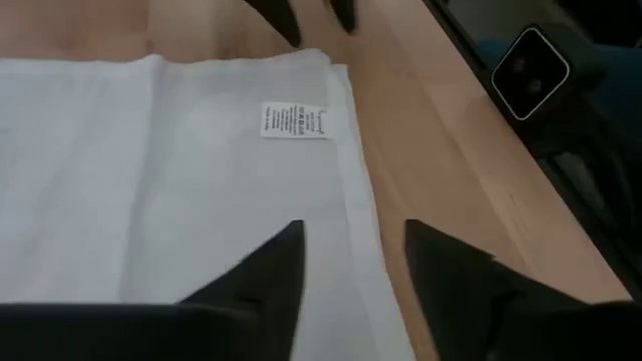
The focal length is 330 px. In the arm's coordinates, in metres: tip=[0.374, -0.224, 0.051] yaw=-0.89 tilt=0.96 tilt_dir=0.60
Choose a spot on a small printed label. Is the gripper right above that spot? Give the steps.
Small printed label: at (294, 120)
Going straight down, the gripper lands at: (332, 292)
Error right in the picture ≈ -0.024 m
Error up in the picture ≈ 0.109 m
Picture right, in the arm's axes = (cos(yaw), sin(yaw)) = (cos(-0.89), sin(-0.89)) = (0.629, -0.777)
Picture up, in the arm's axes = (-sin(yaw), cos(yaw)) = (0.777, 0.629)
Move = error right × picture right + error up × picture up = -0.024 × (0.629, -0.777) + 0.109 × (0.777, 0.629) = (0.070, 0.087) m
Goal = tip + move = (0.374, -0.224) + (0.070, 0.087) = (0.444, -0.137) m
Distance to move = √(0.070² + 0.087²) = 0.112 m
Lined up (within 0.02 m)? 0.112 ≥ 0.02, so no
